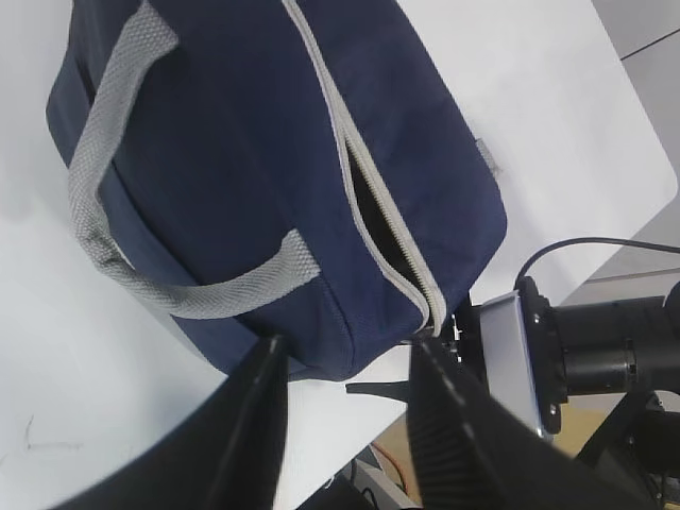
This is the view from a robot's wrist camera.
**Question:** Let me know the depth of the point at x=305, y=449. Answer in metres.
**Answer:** The depth is 0.409 m.

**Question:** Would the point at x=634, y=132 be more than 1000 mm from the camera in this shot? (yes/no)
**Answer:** no

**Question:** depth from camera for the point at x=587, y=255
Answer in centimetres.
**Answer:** I'd estimate 60.1 cm.

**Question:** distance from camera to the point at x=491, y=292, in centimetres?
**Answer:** About 52.7 cm from the camera.

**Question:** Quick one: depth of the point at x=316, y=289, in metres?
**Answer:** That's 0.192 m.

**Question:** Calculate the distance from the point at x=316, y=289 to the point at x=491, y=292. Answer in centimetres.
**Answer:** Around 37.4 cm.

